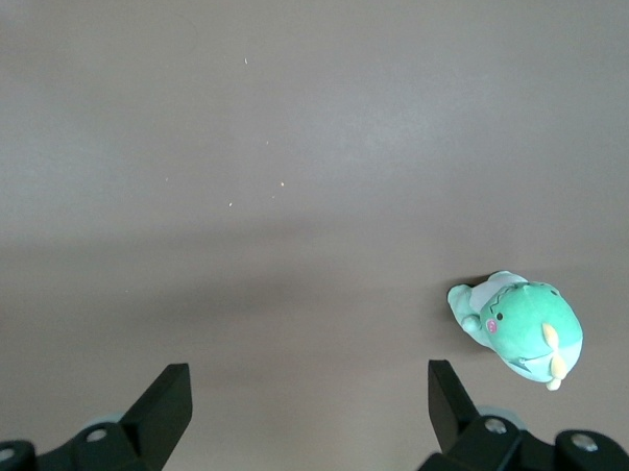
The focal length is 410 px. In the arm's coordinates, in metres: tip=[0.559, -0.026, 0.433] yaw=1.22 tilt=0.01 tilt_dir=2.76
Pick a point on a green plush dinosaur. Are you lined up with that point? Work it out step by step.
Green plush dinosaur: pixel (517, 317)
Going straight down, the gripper lands at: (326, 230)
Offset right in the image ≈ 0.213 m
Offset up in the image ≈ -0.078 m
Image right, in the arm's axes = (cos(yaw), sin(yaw)) = (cos(1.22), sin(1.22)) = (0.344, 0.939)
Image up, in the arm's axes = (-sin(yaw), cos(yaw)) = (-0.939, 0.344)
Move = offset right · image right + offset up · image up = 0.213 · (0.344, 0.939) + (-0.078) · (-0.939, 0.344) = (0.147, 0.173) m
Target = tip + move = (0.559, -0.026) + (0.147, 0.173) = (0.706, 0.147) m
Length of the move = √(0.147² + 0.173²) = 0.227 m
Lined up (within 0.02 m)? 0.227 ≥ 0.02, so no
